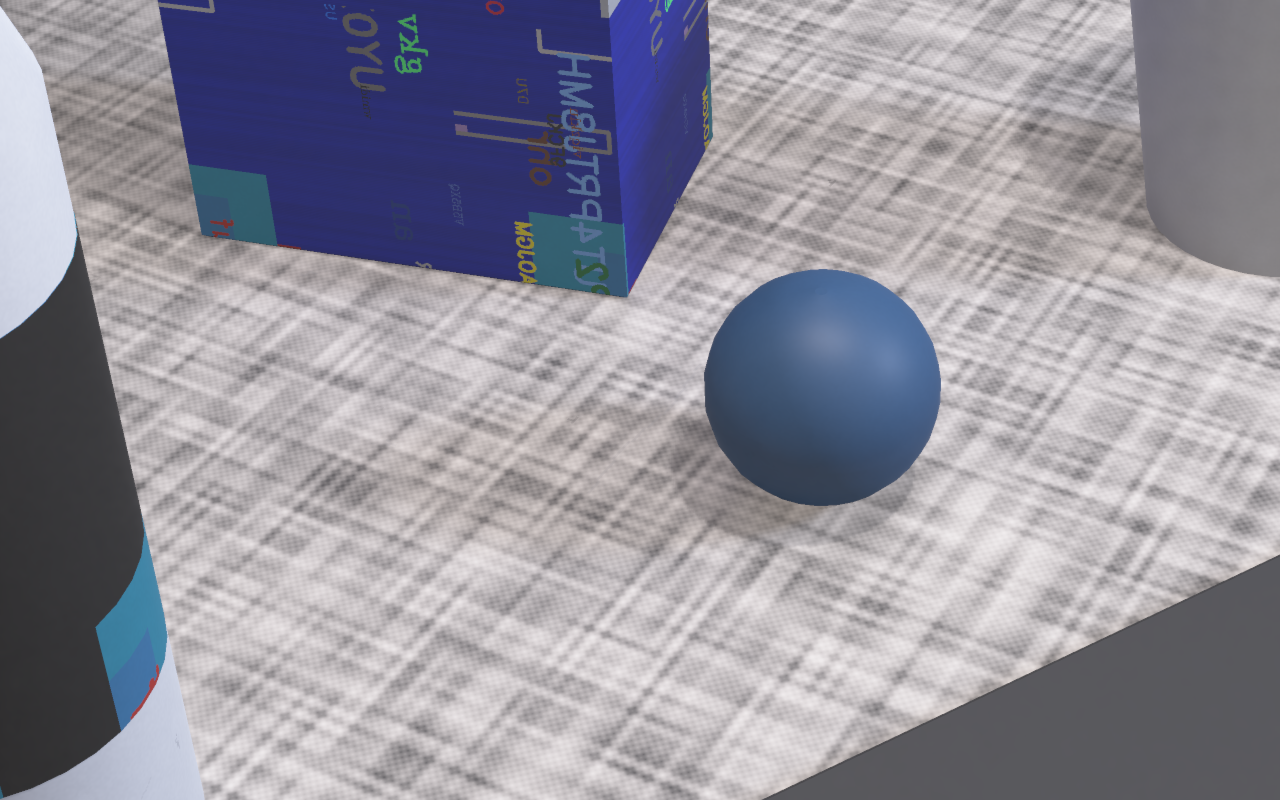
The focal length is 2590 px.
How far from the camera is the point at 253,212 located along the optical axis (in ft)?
1.787

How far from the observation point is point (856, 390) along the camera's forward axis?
0.447 m

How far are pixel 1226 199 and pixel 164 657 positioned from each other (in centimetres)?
23.7

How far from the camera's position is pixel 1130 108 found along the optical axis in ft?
1.888

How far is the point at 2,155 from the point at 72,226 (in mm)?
26

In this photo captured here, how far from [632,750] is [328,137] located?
0.160 metres

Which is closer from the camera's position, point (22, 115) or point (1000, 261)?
point (22, 115)

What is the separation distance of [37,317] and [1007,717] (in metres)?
0.169

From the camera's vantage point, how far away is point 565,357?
51.4 centimetres

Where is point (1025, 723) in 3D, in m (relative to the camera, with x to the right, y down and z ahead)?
(0.062, 0.052, 0.413)

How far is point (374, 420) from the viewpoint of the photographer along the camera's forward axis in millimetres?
501

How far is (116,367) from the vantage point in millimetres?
519

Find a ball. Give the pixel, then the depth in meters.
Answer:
(822, 387), 0.447 meters

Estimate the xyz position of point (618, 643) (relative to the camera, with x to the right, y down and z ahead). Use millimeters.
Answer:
(-4, 42, 449)

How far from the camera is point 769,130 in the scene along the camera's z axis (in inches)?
22.67

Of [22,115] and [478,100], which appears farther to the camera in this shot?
[478,100]

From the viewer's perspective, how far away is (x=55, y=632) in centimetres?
36.2

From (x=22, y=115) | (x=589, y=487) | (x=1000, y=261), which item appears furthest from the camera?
(x=1000, y=261)
